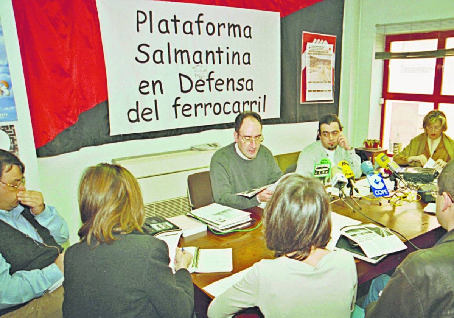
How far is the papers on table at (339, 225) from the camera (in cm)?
202.9
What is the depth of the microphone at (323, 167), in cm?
246.3
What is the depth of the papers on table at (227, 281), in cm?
152.5
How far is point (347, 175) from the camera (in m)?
2.492
